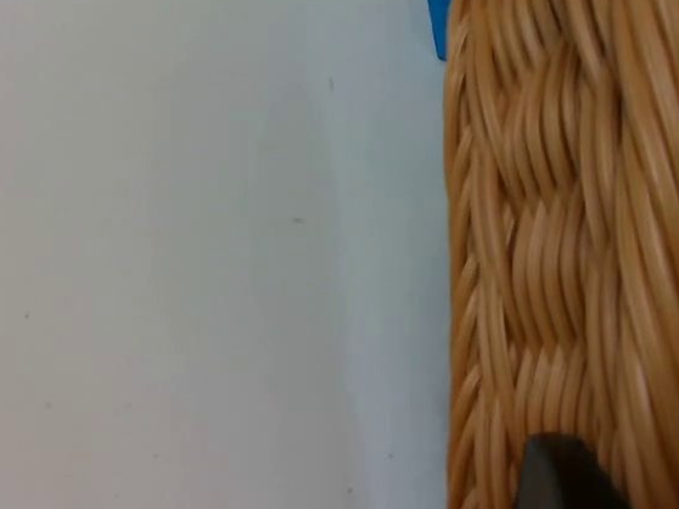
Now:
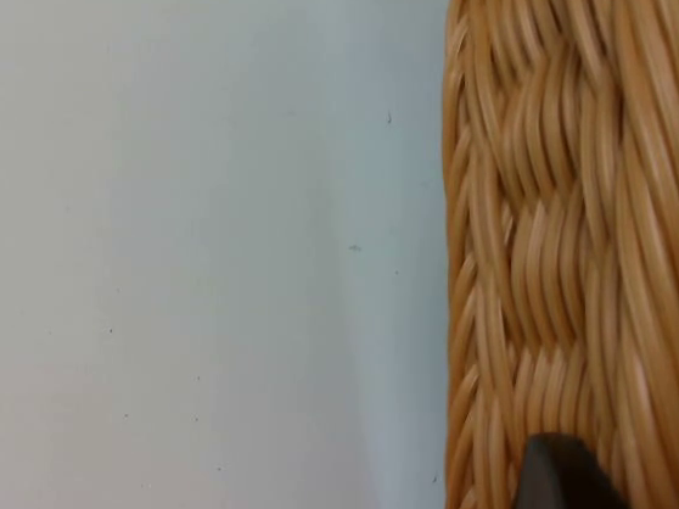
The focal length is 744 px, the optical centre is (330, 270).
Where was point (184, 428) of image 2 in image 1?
[112, 417]
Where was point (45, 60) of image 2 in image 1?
out of view
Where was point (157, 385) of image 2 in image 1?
[80, 374]
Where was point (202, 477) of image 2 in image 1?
[134, 469]
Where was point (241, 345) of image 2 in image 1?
[174, 327]
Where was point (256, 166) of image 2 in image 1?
[187, 135]
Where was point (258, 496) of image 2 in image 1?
[196, 485]
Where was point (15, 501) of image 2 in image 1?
out of view
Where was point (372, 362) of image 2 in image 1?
[320, 339]
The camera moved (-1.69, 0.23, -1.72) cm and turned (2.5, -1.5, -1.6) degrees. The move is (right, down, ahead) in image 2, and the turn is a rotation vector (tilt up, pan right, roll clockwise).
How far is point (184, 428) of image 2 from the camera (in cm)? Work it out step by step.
Match in image 1: (112, 417)
Lens distortion: small
Without the rotation = (112, 417) rotated by (-2.5, 1.5, 1.6) degrees = (127, 444)
Disparity in x = 127 − 184 = -57 px
Pixels from centre = 127 − 330 = -203 px
Depth = (focal length × move right − pixels from centre × move ahead) / disparity = (744 × (-1.69) − (-203) × (-1.72)) / (-57) = (-1257.36 − 349.16) / (-57) = -1606.52 / (-57) = 28.2 cm
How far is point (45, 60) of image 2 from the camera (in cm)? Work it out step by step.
Match in image 1: out of view, so can't triangulate
Depth ≈ 28.2 cm
